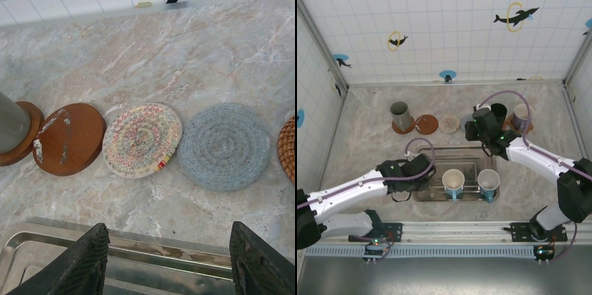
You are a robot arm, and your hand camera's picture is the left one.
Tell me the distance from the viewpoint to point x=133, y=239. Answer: That's 260 millimetres.
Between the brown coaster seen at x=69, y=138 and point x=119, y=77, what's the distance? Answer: Approximately 120 millimetres.
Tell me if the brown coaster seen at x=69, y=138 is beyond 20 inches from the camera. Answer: no
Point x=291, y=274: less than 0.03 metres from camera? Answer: no
